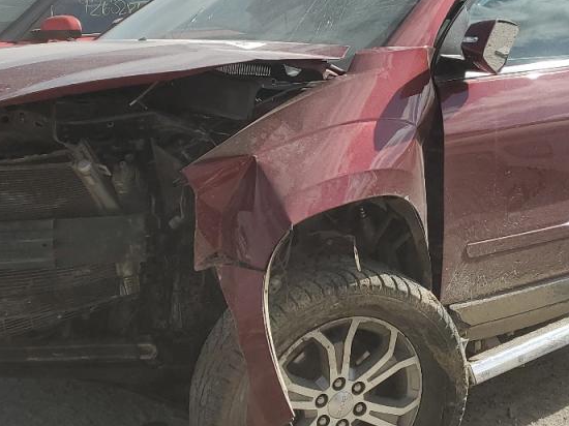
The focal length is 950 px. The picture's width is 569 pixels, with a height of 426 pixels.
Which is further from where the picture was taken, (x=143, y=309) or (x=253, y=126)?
(x=143, y=309)

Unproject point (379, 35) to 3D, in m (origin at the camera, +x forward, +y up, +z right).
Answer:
(3.06, 0.58, 0.31)

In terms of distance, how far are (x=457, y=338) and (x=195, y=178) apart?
3.56ft

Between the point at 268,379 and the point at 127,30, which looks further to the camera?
the point at 127,30

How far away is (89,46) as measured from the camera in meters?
3.34

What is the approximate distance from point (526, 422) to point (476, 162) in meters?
1.16

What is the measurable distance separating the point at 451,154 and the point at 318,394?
2.78 ft

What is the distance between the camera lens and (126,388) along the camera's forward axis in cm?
316

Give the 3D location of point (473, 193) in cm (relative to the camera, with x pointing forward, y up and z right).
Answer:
(306, 6, 61)

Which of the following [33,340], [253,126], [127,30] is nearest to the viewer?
[253,126]

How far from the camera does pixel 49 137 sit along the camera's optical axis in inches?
117

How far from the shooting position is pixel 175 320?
3.03m

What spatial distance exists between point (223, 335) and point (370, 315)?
448 millimetres

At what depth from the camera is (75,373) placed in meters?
3.02

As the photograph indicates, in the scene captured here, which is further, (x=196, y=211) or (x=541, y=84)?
(x=541, y=84)

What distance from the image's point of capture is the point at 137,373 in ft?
9.95

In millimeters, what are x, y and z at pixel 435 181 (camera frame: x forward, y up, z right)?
(2987, 101, 474)

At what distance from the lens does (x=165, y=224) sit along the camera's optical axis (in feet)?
9.66

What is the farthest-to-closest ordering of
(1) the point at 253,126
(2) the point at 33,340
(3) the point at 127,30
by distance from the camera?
(3) the point at 127,30 > (2) the point at 33,340 > (1) the point at 253,126

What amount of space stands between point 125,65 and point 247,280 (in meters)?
0.75

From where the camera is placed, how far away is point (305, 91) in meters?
2.74

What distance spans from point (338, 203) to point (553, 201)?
1.01 meters

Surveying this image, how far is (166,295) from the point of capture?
3.04 m
